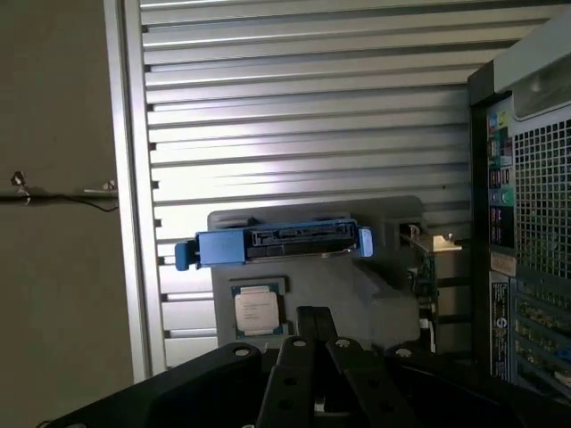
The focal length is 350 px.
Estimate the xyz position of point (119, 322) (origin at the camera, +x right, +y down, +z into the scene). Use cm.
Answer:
(-57.8, 36.4, 121.5)

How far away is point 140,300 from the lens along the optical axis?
36.3 cm

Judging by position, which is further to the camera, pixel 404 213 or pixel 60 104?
pixel 60 104

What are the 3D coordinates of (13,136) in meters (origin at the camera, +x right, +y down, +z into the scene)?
(-0.950, -0.285, 1.216)

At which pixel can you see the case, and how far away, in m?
[535,223], 0.269 m

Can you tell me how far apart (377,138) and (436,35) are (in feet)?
0.38

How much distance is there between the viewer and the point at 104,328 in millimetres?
1219

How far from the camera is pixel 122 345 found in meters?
1.22

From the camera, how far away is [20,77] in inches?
47.46

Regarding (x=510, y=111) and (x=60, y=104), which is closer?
(x=510, y=111)

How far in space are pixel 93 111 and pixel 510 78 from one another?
1270mm

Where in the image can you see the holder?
(357, 294)

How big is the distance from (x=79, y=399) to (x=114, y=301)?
385 millimetres

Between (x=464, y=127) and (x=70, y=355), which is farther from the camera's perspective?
(x=70, y=355)

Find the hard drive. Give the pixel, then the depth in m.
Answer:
[276, 242], 0.204 m

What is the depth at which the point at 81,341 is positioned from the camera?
1.23 m

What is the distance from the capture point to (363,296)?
11.38 inches

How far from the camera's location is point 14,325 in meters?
1.24

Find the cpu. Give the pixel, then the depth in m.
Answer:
[258,311], 0.340 m

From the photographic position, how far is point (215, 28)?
1.146 ft

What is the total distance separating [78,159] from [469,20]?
1.24 meters
